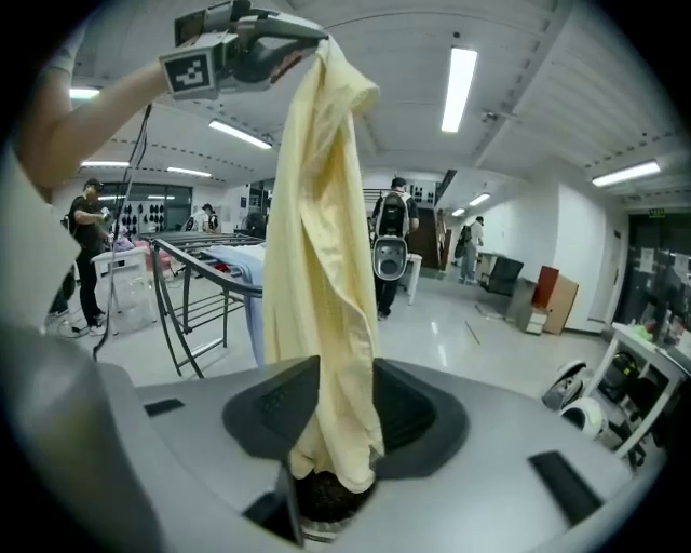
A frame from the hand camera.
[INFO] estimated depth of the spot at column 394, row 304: 2.46 m.
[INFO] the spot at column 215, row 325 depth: 1.38 m.
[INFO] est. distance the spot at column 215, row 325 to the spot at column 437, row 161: 4.46 m.
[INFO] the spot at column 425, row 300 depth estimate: 2.70 m.
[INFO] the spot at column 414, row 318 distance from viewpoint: 2.03 m.
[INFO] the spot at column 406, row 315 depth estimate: 2.08 m.
